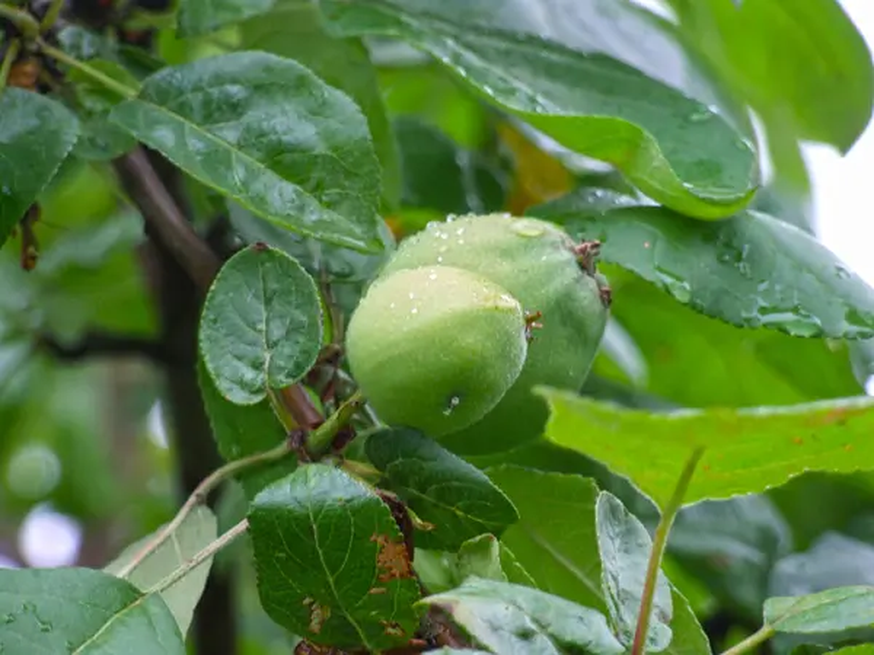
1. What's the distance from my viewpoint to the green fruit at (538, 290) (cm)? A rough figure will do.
37
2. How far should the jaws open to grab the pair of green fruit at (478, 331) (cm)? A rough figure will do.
5
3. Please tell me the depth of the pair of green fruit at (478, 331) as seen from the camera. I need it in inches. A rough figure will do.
13
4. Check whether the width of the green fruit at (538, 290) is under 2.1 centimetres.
No
